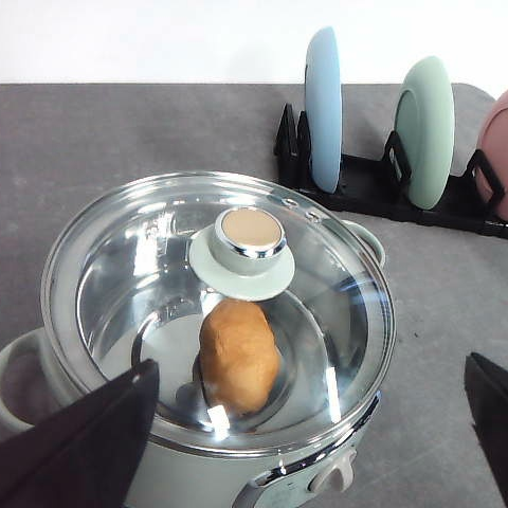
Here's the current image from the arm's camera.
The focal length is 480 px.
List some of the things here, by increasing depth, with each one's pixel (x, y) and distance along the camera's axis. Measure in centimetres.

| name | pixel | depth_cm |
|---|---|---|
| brown bread roll | [239, 359] | 34.9 |
| glass pot lid | [268, 325] | 38.7 |
| blue plate | [323, 97] | 54.3 |
| green plate | [424, 121] | 59.1 |

